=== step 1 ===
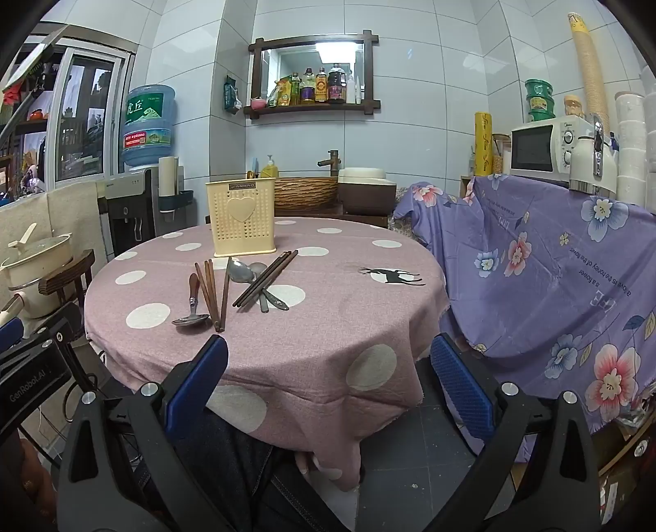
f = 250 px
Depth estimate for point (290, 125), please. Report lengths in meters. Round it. Its depth is about 1.31 meters.
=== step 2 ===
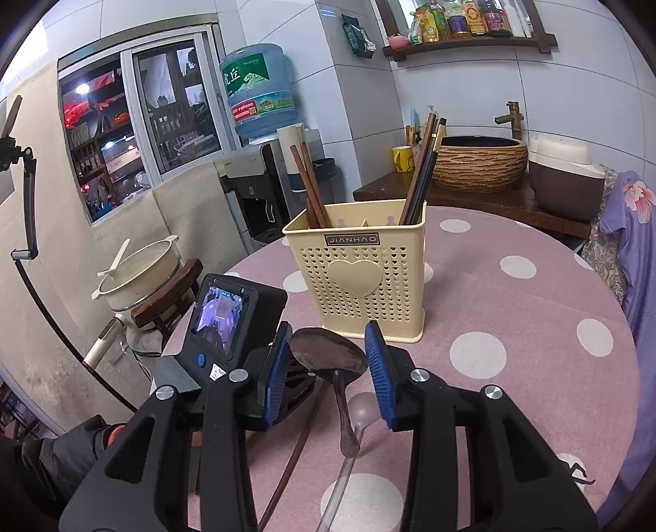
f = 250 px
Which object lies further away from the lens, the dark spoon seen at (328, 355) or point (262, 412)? Looks like the dark spoon seen at (328, 355).
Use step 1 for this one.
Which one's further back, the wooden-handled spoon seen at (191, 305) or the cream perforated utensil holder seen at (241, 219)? The cream perforated utensil holder, it's more distant.
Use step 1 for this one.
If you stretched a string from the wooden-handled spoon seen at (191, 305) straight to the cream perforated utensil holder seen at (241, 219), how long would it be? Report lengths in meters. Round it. Straight line: 0.24 meters.
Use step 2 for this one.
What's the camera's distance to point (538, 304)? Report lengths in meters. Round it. That's 0.26 meters.
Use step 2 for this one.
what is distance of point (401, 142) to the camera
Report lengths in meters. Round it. It's 1.06 meters away.
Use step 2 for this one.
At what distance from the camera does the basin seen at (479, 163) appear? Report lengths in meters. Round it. About 0.56 meters.
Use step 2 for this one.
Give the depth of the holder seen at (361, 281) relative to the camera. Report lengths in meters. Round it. It's about 0.26 meters away.
